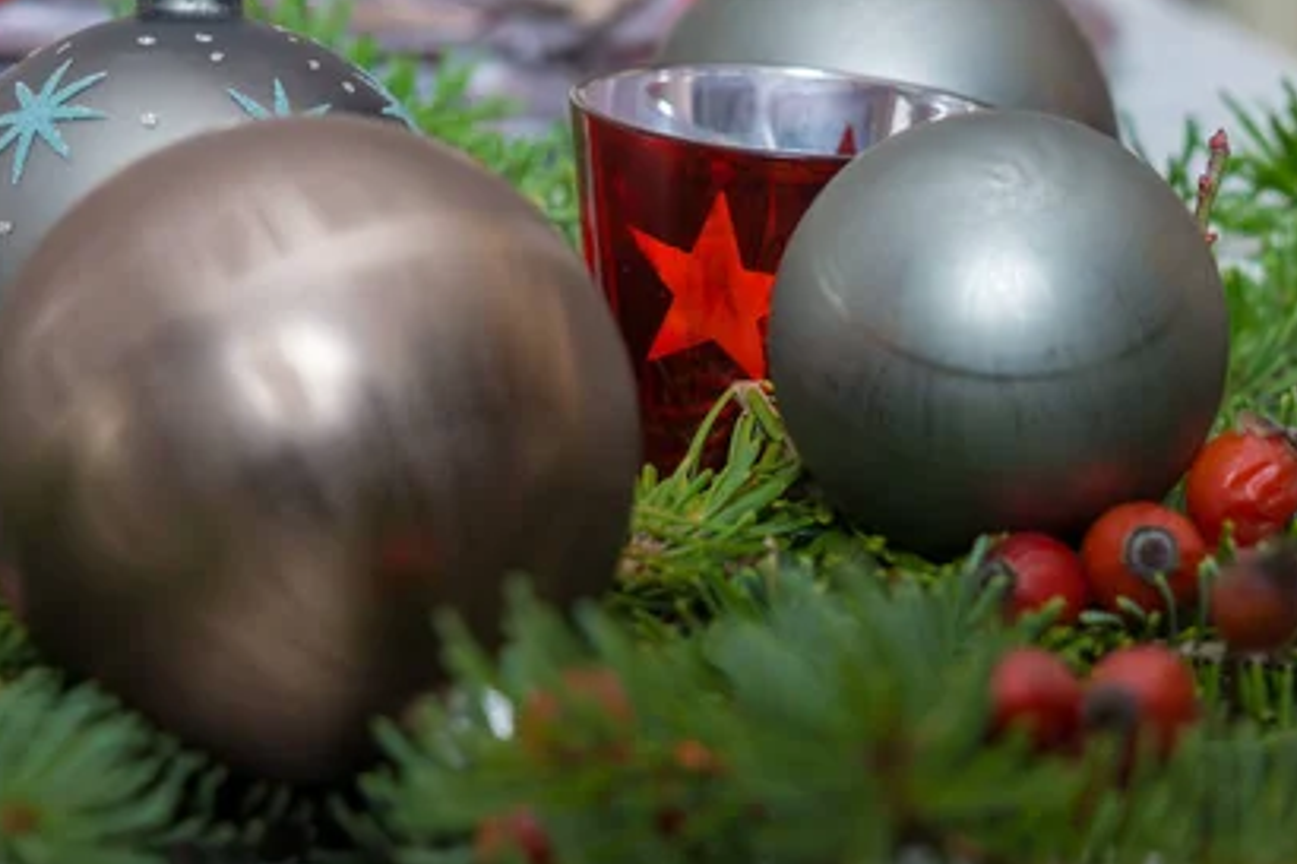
- What's the span of the glass candle holder rim at (754,71) along its longest direction? [cm] No need to be exact.
- 6 centimeters.
- Not the pixel distance, the real one: how far is the green christmas bauble at (90,144) from the matte grey ornament at (295,435)? [cm] No need to be exact.
- 9 centimeters.
- For my lab report, what is the width of the matte grey ornament at (295,435)? [cm] No need to be exact.
- 7 centimeters.
- need distance the glass candle holder rim at (754,71) to the red glass votive holder at (713,210)
[cm] No need to be exact.
- 4 centimeters.
- Report the depth value at the matte grey ornament at (295,435). [cm] No need to be exact.
- 40 centimeters.
